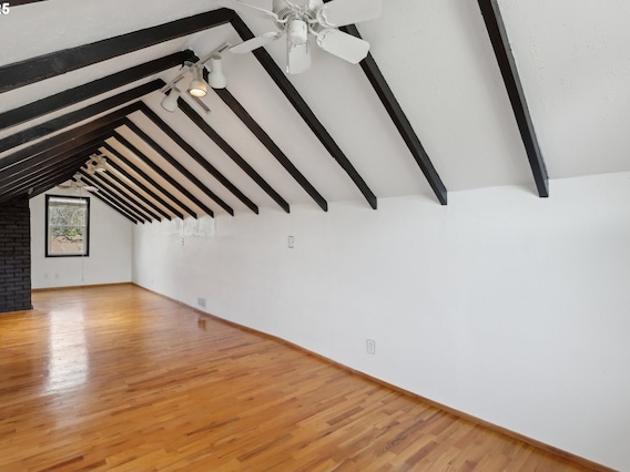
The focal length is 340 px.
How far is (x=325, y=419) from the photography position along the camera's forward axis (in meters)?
2.83

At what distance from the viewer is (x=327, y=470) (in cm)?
223

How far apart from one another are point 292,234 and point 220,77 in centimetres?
234

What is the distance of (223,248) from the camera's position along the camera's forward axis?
6.02m

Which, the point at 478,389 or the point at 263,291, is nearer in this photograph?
the point at 478,389

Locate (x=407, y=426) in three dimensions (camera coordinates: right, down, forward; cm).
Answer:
(75, 155, 276)

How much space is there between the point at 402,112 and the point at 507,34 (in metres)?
0.78

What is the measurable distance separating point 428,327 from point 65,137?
13.6 ft

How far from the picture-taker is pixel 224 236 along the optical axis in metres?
5.99

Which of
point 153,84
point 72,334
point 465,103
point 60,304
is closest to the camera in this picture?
point 465,103

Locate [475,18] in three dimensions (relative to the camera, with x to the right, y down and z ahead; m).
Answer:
(0.88, -1.19, 1.86)

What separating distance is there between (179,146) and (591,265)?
4.62 meters

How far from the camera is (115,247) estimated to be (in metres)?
9.78

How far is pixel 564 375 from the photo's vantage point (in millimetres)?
2412

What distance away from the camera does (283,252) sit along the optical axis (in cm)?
477

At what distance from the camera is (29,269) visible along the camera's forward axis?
22.0ft

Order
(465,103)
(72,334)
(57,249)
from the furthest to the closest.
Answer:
(57,249), (72,334), (465,103)

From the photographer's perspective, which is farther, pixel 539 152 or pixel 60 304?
pixel 60 304

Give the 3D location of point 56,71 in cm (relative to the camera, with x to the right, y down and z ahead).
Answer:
(-143, -91, 186)

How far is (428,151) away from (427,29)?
0.95 meters

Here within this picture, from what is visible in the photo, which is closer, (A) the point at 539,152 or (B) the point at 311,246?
(A) the point at 539,152

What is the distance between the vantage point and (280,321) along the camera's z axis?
481cm

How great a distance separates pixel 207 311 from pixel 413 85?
215 inches
